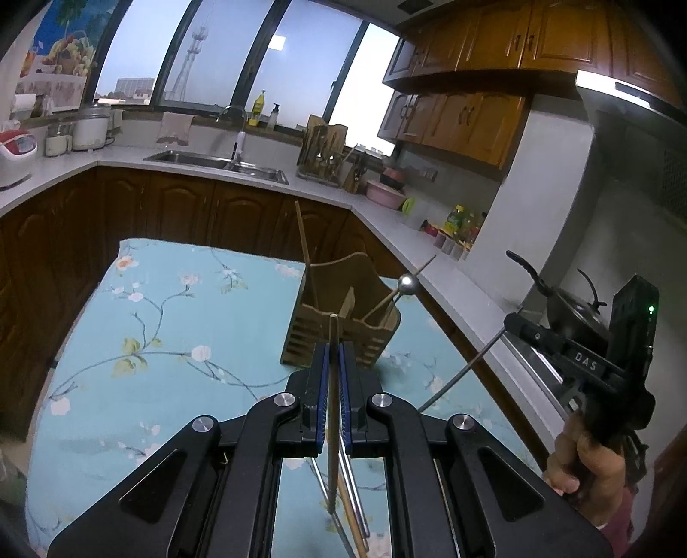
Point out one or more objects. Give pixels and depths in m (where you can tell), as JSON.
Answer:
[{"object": "desk", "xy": [163, 309], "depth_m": 0.388}, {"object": "wooden utensil holder", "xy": [344, 335]}]

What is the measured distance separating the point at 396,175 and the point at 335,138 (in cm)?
48.0

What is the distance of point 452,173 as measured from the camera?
55.99 inches

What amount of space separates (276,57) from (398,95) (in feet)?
3.069

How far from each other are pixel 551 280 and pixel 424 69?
1.302 m

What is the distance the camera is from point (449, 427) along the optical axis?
6.0cm

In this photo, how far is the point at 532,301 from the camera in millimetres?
755

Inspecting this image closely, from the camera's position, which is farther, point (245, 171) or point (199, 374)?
point (245, 171)

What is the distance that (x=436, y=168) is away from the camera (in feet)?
5.123

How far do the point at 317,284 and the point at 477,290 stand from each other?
0.753 metres

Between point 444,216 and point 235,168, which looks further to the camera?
point 444,216

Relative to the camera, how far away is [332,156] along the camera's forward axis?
1.548m

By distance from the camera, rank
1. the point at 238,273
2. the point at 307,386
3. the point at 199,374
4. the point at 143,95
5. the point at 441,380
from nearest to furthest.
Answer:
the point at 307,386 → the point at 199,374 → the point at 441,380 → the point at 238,273 → the point at 143,95

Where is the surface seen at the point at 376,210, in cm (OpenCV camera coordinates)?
(26.4, -41.2, 148.8)

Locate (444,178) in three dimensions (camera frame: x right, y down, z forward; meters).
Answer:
(0.721, -0.657, 1.490)

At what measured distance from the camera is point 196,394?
29.0 cm

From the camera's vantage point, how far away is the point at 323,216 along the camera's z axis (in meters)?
1.375

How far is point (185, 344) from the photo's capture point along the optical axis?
1.147ft
